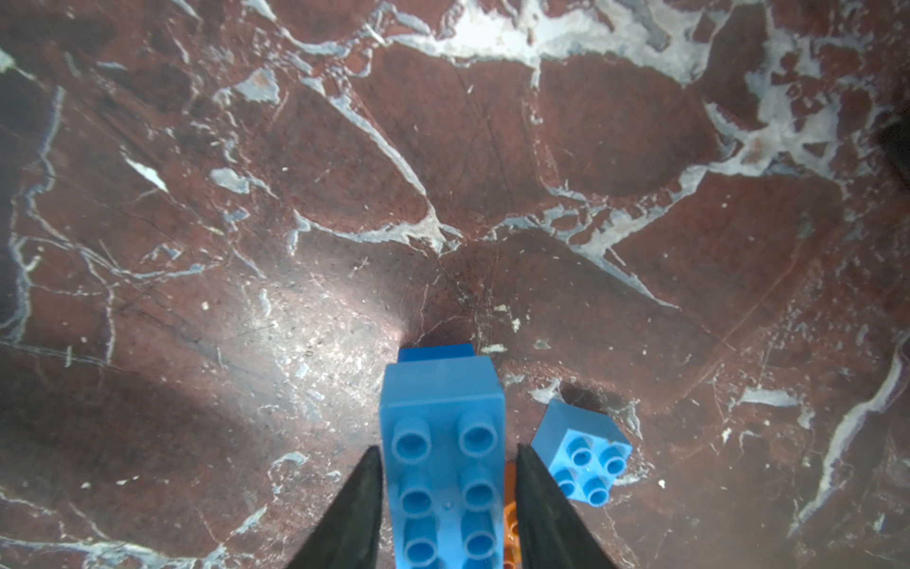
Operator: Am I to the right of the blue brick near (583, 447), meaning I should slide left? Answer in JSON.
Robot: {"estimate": false}
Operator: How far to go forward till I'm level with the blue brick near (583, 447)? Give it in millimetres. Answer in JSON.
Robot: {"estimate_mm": 28}
